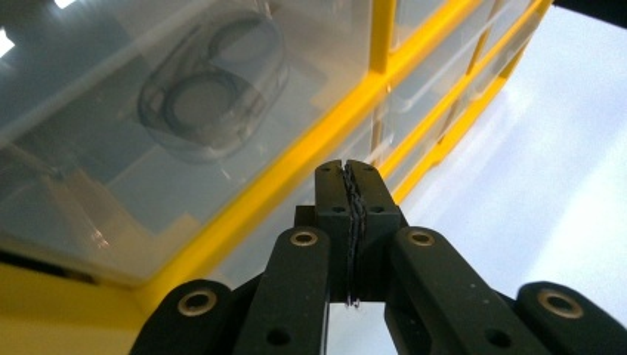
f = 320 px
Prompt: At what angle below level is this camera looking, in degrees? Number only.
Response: 62

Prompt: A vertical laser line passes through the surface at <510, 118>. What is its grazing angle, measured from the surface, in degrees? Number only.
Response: 90

